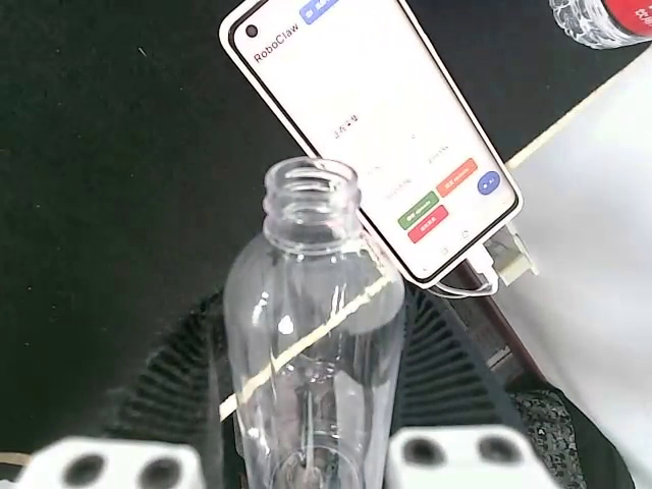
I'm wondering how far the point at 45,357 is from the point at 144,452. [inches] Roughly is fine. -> 7in
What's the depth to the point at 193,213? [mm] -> 215mm
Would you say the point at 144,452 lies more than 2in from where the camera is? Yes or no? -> Yes
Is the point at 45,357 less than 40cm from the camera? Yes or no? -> Yes
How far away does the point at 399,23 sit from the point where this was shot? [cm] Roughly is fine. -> 21cm
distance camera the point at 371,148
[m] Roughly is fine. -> 0.22m
